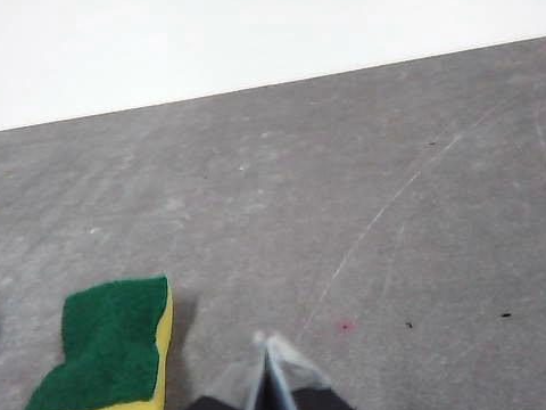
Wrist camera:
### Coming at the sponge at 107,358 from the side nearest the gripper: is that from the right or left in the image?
Right.

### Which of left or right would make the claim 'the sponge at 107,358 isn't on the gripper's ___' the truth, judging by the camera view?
Right.

